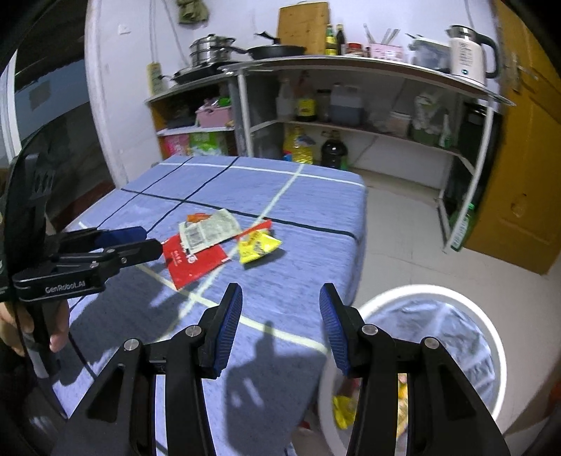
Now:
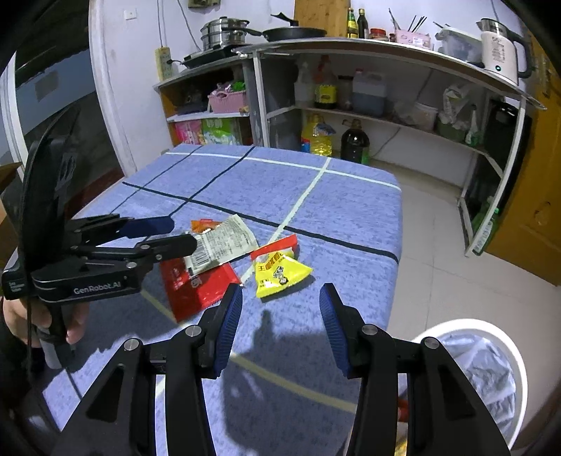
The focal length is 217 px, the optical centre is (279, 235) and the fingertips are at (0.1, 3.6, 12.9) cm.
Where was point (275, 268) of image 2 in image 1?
[255, 243]
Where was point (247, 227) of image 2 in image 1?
[232, 217]
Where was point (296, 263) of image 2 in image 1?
[270, 238]
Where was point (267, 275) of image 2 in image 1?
[248, 249]
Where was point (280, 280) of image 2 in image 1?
[258, 252]
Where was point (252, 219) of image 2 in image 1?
[237, 213]
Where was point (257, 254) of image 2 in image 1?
[241, 236]
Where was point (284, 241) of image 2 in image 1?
[262, 225]
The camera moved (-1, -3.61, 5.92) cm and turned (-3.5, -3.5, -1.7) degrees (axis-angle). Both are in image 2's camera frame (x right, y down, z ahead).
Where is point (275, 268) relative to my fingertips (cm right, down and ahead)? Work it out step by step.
Same point in image 1: (255, 243)
Lens distortion: small
Corrected for the turn = (255, 243) rotated by (3.5, 3.5, 1.7) degrees = (268, 229)
Parallax in y = 229 - 268 = -39 px
Pixels from centre = 229 - 235 = -6 px
Depth = (focal length · move down - pixels from centre · move ahead) / parallax = (217 · (-3.61) - (-6) · 5.92) / (-39) = (-783.37 - (-35.52)) / (-39) = -747.85 / (-39) = 19.2 cm
Right of the camera = (x - centre x) · depth / focal length = (275 - 279) · 19.2 / 217 = -0.4 cm
Down from the camera = (y - centre y) · depth / focal length = (268 - 235) · 19.2 / 217 = 2.9 cm
Offset = (right, down, depth) - fingertips = (-0.4, 2.9, 19.2) - (0.1, 3.6, 12.9) = (-0.5, -0.7, 6.3) cm
Would closing now pinch that exact spot? no
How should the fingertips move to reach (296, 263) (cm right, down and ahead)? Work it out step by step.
Same point in image 1: (270, 238)
Lens distortion: small
Corrected for the turn = (270, 238) rotated by (3.5, 3.5, 1.7) degrees = (283, 225)
Parallax in y = 225 - 263 = -38 px
Pixels from centre = 225 - 235 = -10 px
Depth = (focal length · move down - pixels from centre · move ahead) / parallax = (217 · (-3.61) - (-10) · 5.92) / (-38) = (-783.37 - (-59.2)) / (-38) = -724.17 / (-38) = 19.1 cm
Right of the camera = (x - centre x) · depth / focal length = (296 - 279) · 19.1 / 217 = 1.5 cm
Down from the camera = (y - centre y) · depth / focal length = (263 - 235) · 19.1 / 217 = 2.5 cm
Offset = (right, down, depth) - fingertips = (1.5, 2.5, 19.1) - (0.1, 3.6, 12.9) = (1.4, -1.1, 6.2) cm
Would closing now pinch that exact spot? no
